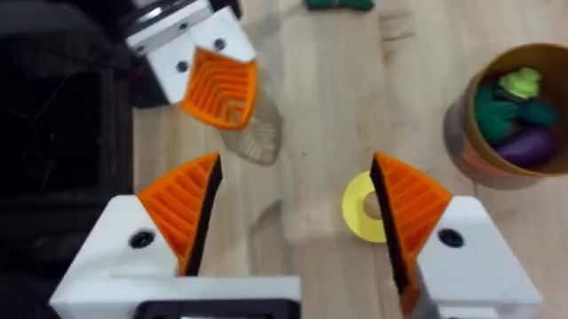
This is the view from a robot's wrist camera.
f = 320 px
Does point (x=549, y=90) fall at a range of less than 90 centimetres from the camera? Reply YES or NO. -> YES.
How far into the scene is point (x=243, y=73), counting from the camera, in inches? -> Around 11 inches.
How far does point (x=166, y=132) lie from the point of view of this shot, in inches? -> Approximately 19 inches.
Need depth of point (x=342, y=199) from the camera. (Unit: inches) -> 17 inches or so.
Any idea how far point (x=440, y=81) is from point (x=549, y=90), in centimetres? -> Approximately 12 centimetres.
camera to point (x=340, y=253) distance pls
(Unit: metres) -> That's 0.42 metres.
